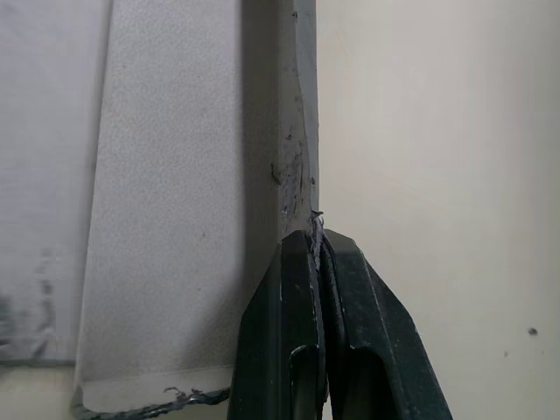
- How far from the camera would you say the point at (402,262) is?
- The point at (402,262) sits 112mm from the camera.
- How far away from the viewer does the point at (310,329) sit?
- In this image, the depth of the point at (310,329) is roughly 60mm.
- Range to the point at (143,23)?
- The point at (143,23) sits 118mm from the camera.
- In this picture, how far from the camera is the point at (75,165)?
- The point at (75,165) lies at roughly 105mm from the camera.
